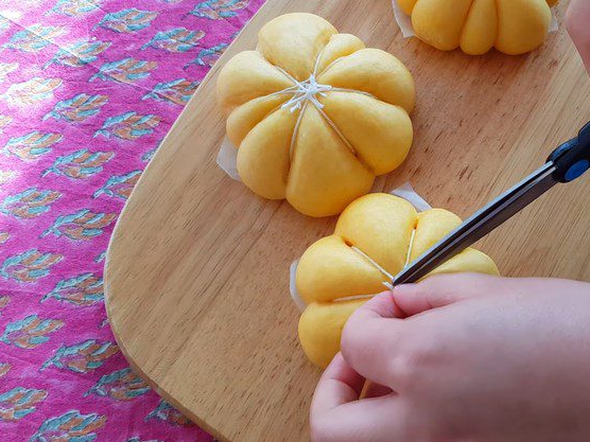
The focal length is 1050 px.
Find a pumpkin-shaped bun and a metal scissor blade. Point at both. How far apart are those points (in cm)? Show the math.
Pumpkin-shaped bun: at (367, 265), depth ≈ 48.0 cm
Metal scissor blade: at (480, 225), depth ≈ 45.1 cm
Difference in the image plane ≈ 5.1 cm
Depth difference = 48.0 - 45.1 = 2.9 cm
Distance = √(difference in the image plane² + depth difference²) = √(5.1² + 2.9²) = 5.9 cm
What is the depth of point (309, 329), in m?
0.482
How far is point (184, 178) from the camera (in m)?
0.536
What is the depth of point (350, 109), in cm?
50.5
